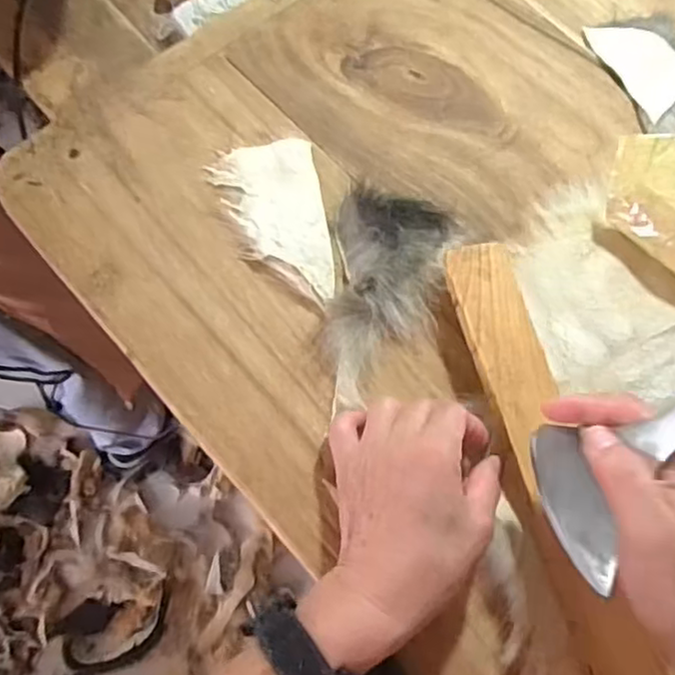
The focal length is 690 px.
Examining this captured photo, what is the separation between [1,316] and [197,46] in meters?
0.428

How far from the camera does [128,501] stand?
4.590 ft

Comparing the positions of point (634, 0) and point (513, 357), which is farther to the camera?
point (634, 0)

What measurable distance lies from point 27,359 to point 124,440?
0.454 metres

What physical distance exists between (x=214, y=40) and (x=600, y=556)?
0.469 metres

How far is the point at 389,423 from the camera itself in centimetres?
40.4

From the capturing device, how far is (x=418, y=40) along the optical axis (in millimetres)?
545

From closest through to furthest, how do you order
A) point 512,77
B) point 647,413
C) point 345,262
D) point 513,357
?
point 647,413 < point 513,357 < point 345,262 < point 512,77

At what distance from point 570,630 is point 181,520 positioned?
111.0cm

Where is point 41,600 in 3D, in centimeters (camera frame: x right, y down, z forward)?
(-54.8, 49.1, 132.3)

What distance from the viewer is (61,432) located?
1.468 m

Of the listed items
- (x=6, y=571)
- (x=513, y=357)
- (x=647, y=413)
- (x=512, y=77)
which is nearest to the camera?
(x=647, y=413)

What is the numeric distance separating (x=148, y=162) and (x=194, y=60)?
99 millimetres

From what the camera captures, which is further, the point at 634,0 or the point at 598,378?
the point at 634,0

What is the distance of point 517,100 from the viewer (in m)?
0.523

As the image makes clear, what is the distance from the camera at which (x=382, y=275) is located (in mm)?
452

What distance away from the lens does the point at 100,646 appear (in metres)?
1.312

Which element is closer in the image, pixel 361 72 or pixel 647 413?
pixel 647 413

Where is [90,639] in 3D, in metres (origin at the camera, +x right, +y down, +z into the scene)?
(-0.459, 0.566, 1.321)

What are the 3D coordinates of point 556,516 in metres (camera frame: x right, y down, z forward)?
(0.115, 0.094, 0.350)

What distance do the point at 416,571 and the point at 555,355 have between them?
0.180 meters

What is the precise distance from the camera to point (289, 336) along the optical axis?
46.3 cm

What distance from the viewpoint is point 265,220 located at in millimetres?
486
